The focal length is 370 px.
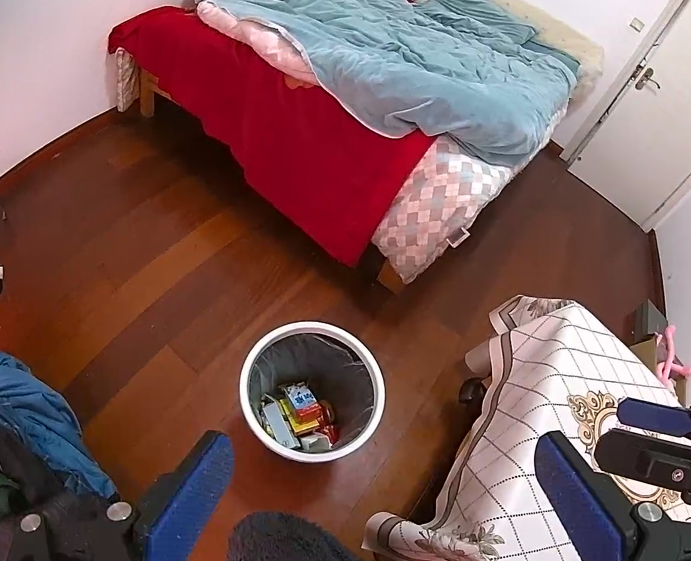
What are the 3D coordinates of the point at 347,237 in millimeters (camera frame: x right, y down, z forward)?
(4, -112, 948)

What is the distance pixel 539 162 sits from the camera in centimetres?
204.9

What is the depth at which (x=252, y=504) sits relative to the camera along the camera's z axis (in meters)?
0.66

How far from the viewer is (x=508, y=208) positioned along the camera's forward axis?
61.77 inches

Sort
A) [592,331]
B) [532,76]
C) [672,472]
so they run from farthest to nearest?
[532,76] → [592,331] → [672,472]

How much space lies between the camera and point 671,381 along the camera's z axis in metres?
0.98

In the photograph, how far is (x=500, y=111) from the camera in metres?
0.70

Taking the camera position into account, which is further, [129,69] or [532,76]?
[532,76]

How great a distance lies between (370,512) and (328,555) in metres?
0.45

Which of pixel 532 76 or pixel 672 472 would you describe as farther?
pixel 532 76

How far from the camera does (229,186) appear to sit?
1.20 m

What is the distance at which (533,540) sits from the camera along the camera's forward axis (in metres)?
0.34

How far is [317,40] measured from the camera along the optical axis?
774mm

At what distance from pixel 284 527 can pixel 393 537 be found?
8.19 inches

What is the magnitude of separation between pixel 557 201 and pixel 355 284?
1.46 meters

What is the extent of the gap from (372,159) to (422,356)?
54.0 cm

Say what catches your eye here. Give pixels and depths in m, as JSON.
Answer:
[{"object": "covered bench", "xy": [558, 400], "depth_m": 0.486}, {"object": "floor", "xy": [139, 280], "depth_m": 0.910}]

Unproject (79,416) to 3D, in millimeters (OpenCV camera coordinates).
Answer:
(-639, 289, 655)
